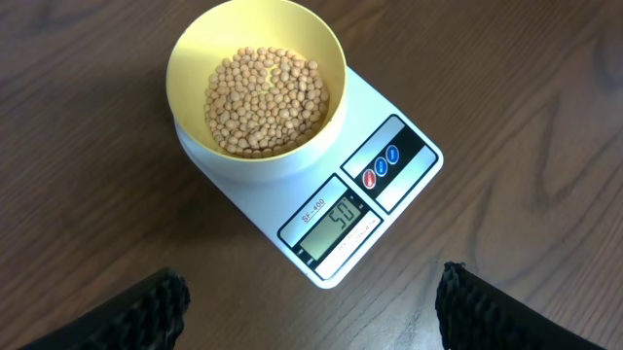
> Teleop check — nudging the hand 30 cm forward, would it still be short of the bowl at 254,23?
No
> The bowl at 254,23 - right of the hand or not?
No
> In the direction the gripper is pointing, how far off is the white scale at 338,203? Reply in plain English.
Moving straight along its axis, the tool tip reaches the level of the white scale at 338,203 after 14.8 cm.
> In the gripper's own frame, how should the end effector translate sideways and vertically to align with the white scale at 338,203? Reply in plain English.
The sideways and vertical offset from the gripper's axis to the white scale at 338,203 is 1.9 cm right and 6.0 cm down.
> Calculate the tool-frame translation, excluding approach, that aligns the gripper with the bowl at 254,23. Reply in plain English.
The sideways and vertical offset from the gripper's axis to the bowl at 254,23 is 4.5 cm left and 7.1 cm up.
